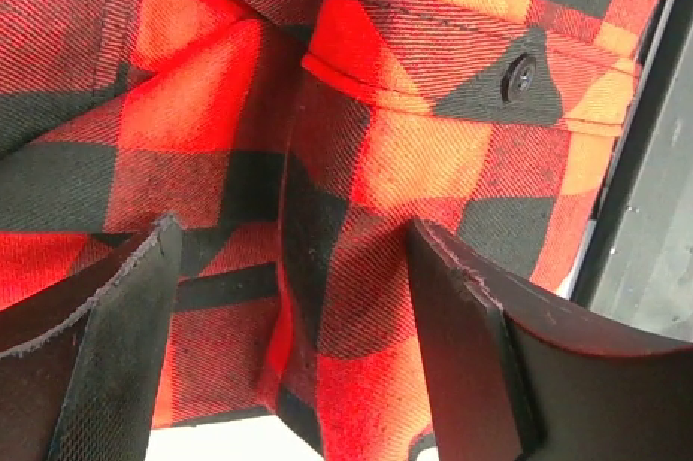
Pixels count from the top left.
For alignment with the cuff at <475, 79>, would you move the gripper left or right?
A: left B: right
=> B
At what distance from the camera does the cuff at <475, 79> appear?
A: 13.8cm B: 23.0cm C: 64.4cm D: 38.5cm
=> A
